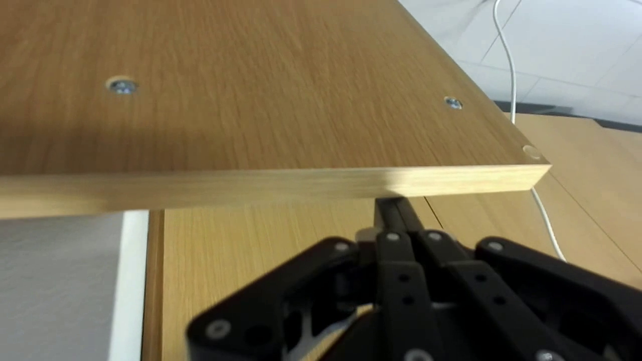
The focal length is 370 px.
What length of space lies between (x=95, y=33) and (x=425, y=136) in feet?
0.513

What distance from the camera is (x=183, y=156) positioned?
128 mm

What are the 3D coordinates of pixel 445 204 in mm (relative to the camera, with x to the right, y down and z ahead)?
(268, 51, 816)

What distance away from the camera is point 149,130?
133 millimetres

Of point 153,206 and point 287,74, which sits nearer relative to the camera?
point 153,206

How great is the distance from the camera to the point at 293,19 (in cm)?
22.4

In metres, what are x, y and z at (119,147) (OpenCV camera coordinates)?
(-0.069, -0.012, 0.124)

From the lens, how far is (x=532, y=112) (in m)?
1.477

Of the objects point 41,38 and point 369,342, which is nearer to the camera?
point 369,342

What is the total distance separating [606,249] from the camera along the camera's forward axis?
35.35 inches

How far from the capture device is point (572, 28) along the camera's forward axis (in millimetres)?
1202

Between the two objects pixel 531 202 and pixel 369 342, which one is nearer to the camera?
pixel 369 342

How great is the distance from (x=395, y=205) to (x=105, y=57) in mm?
138

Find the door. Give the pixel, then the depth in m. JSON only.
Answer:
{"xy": [281, 90], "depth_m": 0.170}

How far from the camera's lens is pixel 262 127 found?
14.9 cm

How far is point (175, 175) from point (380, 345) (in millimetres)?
84

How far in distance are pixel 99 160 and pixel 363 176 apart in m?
0.094

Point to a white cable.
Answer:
(512,75)

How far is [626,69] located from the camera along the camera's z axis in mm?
1423
